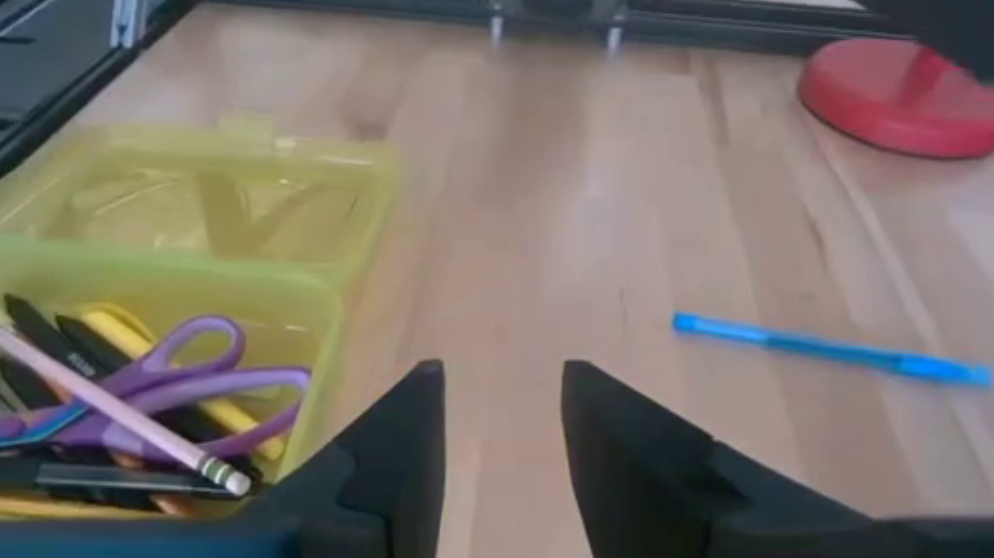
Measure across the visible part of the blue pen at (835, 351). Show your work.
Actual size ≈ 16.0 cm
Edge pixels: (673, 323), (991, 379)
Apparent size = √((991 - 673)² + (379 - 323)²) = 323 px
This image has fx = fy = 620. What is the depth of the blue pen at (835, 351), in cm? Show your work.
Distance from the camera = focal length · actual size / apparent size = 620 · 16.0 / 323 = 30.7 cm
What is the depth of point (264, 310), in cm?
31.2
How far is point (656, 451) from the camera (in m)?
0.072
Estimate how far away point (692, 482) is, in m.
0.065
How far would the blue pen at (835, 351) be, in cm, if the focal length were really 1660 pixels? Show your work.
Distance from the camera = focal length · actual size / apparent size = 1660 · 16.0 / 323 = 82.2 cm
